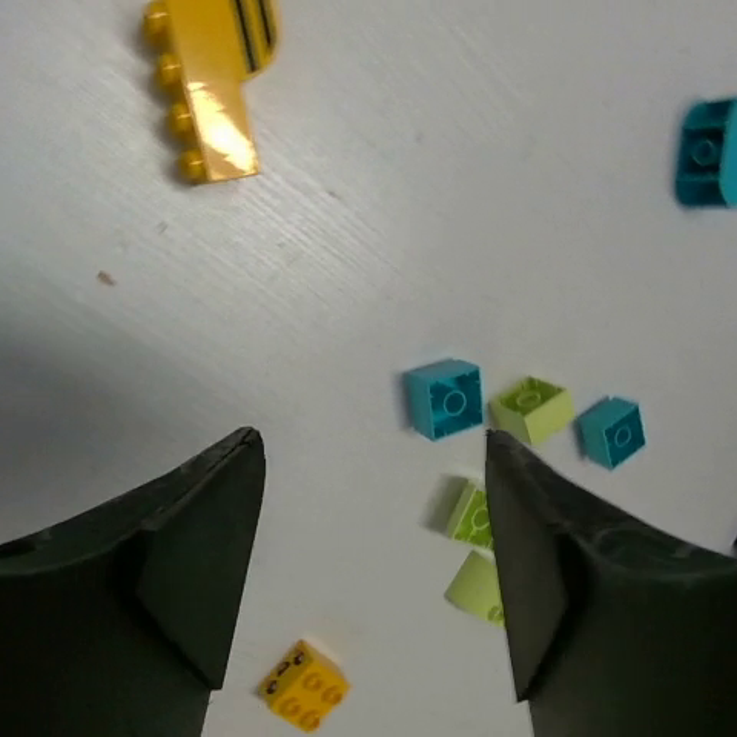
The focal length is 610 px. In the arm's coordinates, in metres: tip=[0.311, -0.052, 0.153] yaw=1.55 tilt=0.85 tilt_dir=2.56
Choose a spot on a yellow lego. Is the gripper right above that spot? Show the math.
Yellow lego: at (304, 687)
Going straight down, the gripper lands at: (220, 360)
Error right in the image: about 0.031 m
Error up in the image: about -0.168 m
Image right, in the arm's axes = (cos(yaw), sin(yaw)) = (cos(1.55), sin(1.55)) = (0.021, 1.000)
Image up, in the arm's axes = (-sin(yaw), cos(yaw)) = (-1.000, 0.021)
Move = error right * image right + error up * image up = 0.031 * (0.021, 1.000) + (-0.168) * (-1.000, 0.021) = (0.169, 0.027) m
New position = tip + move = (0.311, -0.052) + (0.169, 0.027) = (0.480, -0.025) m
Length of the move = sqrt(0.169^2 + 0.027^2) = 0.171 m
Lined up (within 0.02 m)? 0.171 >= 0.02, so no
